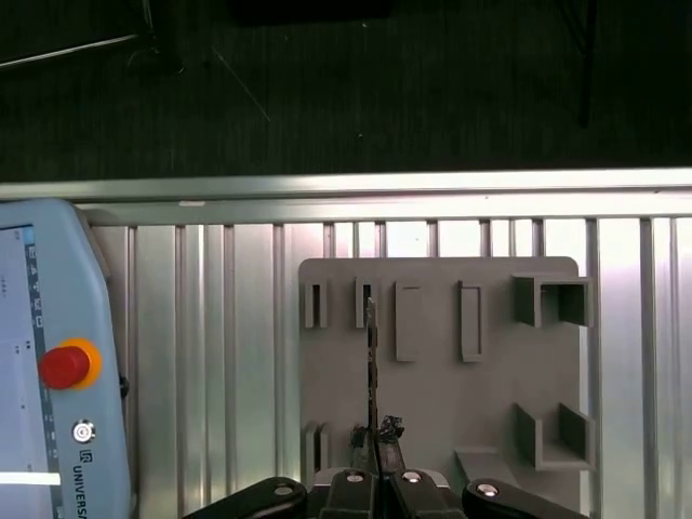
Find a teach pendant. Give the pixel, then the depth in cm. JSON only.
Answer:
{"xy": [53, 368], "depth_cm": 28.6}

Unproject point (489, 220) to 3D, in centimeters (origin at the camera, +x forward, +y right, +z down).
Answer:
(32.6, 10.9, -3.4)

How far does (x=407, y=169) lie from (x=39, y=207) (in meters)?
0.917

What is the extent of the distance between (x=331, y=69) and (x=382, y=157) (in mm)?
273

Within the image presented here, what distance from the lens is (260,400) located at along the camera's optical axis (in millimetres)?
333

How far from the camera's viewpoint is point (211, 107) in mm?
1155

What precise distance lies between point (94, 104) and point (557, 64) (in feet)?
4.113

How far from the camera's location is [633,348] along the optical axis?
317 millimetres

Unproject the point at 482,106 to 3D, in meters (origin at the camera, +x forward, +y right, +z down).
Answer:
(1.107, 0.355, -0.410)

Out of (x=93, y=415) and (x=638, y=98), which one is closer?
(x=93, y=415)

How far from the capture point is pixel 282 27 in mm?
1143

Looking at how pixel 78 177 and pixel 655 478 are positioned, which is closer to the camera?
pixel 655 478

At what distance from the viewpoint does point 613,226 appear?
319mm

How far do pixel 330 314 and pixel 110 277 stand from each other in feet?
0.587

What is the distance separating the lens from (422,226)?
328 mm

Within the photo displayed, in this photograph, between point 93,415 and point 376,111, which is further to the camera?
point 376,111

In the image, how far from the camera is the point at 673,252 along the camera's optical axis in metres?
0.317

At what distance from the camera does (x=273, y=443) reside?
332 millimetres
